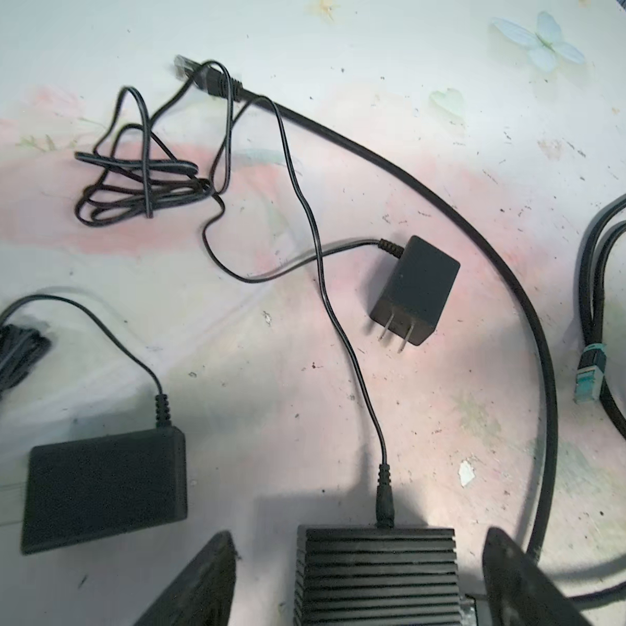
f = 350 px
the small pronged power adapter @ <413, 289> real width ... 3.4 cm.
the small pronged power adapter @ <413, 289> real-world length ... 5.4 cm.
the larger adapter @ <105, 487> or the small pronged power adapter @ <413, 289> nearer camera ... The larger adapter.
